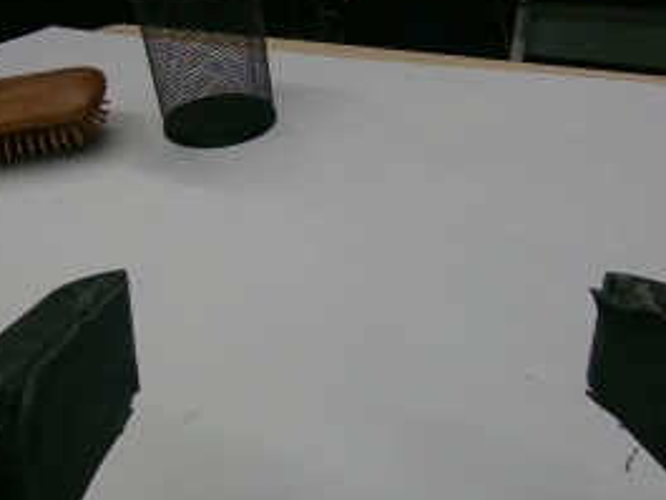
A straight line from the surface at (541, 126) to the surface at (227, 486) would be 12.0 inches long.
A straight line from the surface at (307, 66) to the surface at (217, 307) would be 12.4 inches long.
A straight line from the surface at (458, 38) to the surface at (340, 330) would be 69.1 inches long.
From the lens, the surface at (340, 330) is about 8.9 inches away.
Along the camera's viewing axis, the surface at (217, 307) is 9.5 inches out.
